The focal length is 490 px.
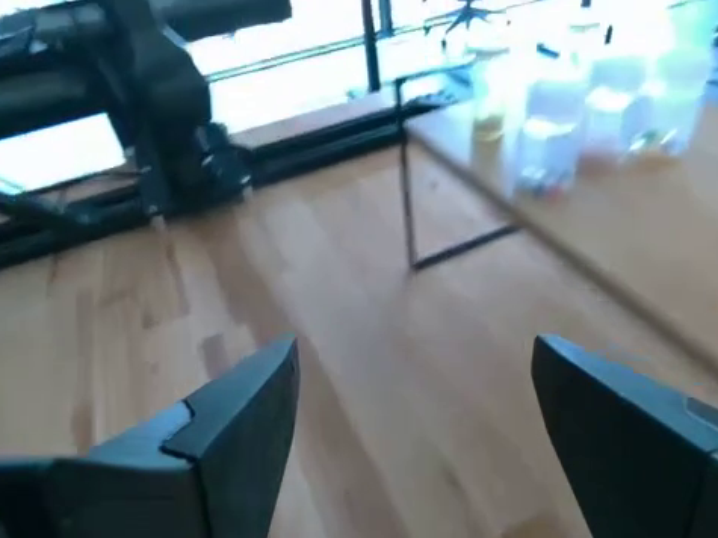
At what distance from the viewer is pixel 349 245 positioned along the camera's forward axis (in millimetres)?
508

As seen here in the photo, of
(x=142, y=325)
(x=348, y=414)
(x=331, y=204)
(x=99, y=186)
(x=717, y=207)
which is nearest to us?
(x=717, y=207)

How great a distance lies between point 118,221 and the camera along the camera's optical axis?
0.57 metres

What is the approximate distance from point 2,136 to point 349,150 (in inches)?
23.45

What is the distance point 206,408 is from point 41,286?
0.54 meters

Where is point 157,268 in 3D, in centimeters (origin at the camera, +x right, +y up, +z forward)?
(-20.9, 0.1, 51.6)

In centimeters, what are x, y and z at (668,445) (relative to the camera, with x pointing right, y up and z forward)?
(4.1, -2.3, 6.3)

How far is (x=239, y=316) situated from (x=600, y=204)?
0.31m

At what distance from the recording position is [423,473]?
315 mm

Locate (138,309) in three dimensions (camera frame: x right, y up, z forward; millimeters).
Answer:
(-209, -38, 470)

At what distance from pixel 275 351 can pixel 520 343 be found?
1.070ft

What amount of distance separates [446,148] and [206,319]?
262 millimetres

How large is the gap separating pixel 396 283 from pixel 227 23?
66.4 cm

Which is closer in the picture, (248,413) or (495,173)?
(248,413)

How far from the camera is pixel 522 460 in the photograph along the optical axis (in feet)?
1.03

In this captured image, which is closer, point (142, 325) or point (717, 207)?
point (717, 207)

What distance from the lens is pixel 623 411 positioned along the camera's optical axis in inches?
2.84

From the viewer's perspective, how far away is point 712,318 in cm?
19.9

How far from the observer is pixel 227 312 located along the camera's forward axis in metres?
0.45

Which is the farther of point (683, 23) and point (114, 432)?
point (683, 23)

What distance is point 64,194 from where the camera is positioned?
659 mm

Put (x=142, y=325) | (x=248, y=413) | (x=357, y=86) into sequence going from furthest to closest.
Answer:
(x=357, y=86)
(x=142, y=325)
(x=248, y=413)

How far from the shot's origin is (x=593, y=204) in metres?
0.27
